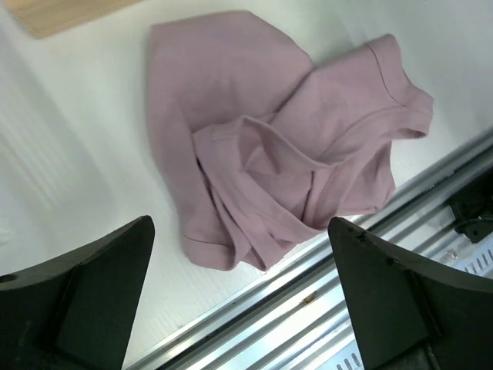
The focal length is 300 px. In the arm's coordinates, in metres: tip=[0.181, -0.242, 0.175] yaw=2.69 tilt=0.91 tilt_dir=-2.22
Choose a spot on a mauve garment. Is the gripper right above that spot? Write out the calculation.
Mauve garment: pixel (271, 142)
Going straight down, the gripper lands at: (209, 211)
Gap right in the image ≈ 0.052 m
Gap up in the image ≈ 0.063 m
Image right, in the arm's axes = (cos(yaw), sin(yaw)) = (cos(2.69), sin(2.69)) = (-0.900, 0.436)
Image up, in the arm's axes = (-sin(yaw), cos(yaw)) = (-0.436, -0.900)
Move = gap right * image right + gap up * image up = 0.052 * (-0.900, 0.436) + 0.063 * (-0.436, -0.900) = (-0.074, -0.034) m
Goal = tip + move = (0.181, -0.242) + (-0.074, -0.034) = (0.107, -0.276) m
Length of the move = sqrt((-0.074)^2 + (-0.034)^2) = 0.081 m
Lined up (within 0.02 m)? 0.081 >= 0.02, so no
